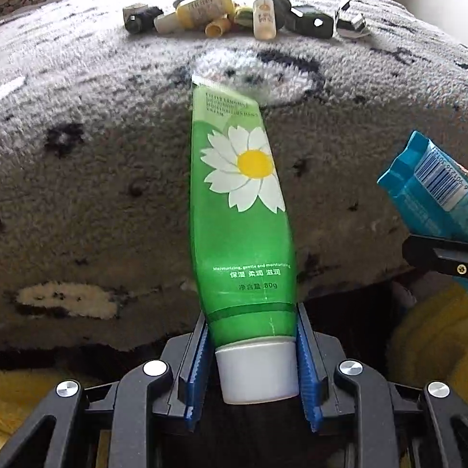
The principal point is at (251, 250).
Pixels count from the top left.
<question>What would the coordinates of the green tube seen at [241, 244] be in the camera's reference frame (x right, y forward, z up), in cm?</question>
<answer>-0.5, 11.2, -0.2</answer>
